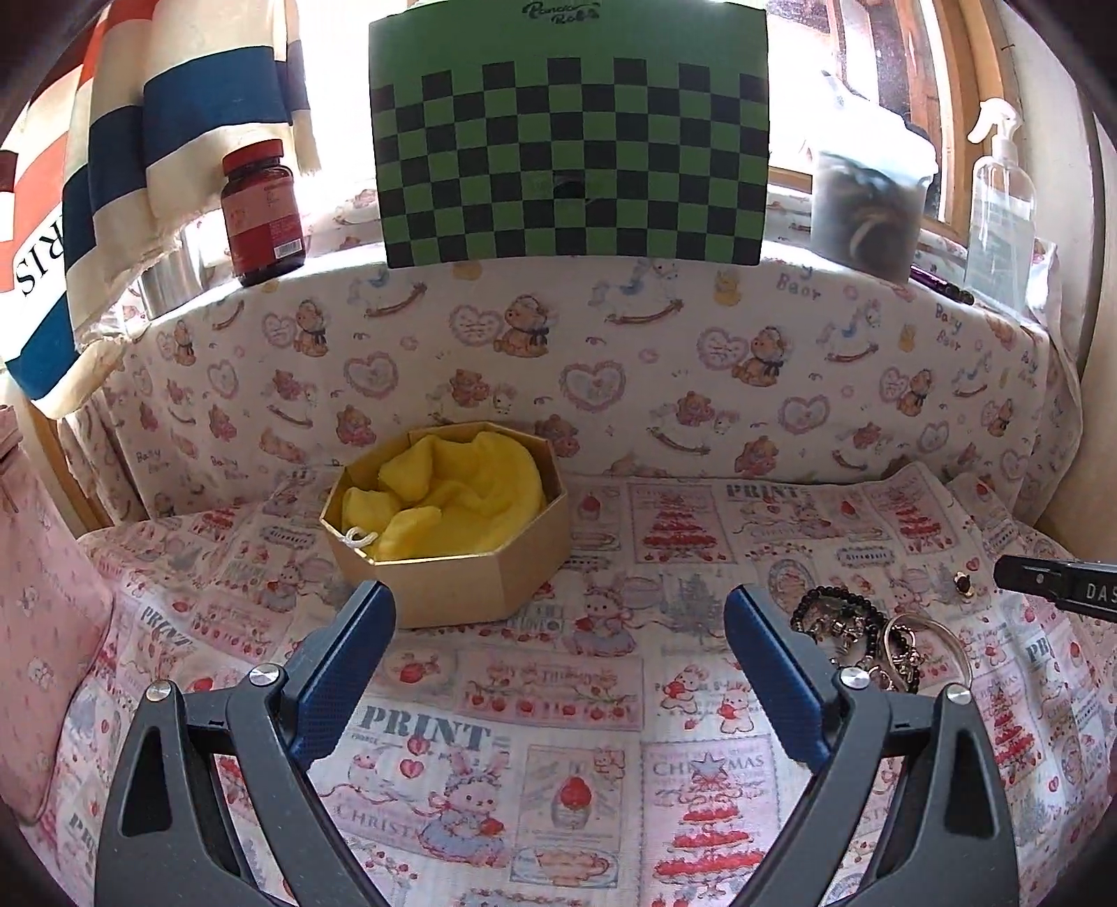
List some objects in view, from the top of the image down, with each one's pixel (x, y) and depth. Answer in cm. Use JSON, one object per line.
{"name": "green checkered board", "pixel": [661, 153], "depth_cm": 13.9}
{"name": "red supplement jar", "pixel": [262, 220], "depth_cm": 19.7}
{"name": "yellow plush cloth", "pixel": [439, 497], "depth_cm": 23.8}
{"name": "octagonal cardboard box", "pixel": [491, 587], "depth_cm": 16.9}
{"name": "black beaded bracelet", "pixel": [855, 607], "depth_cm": 17.3}

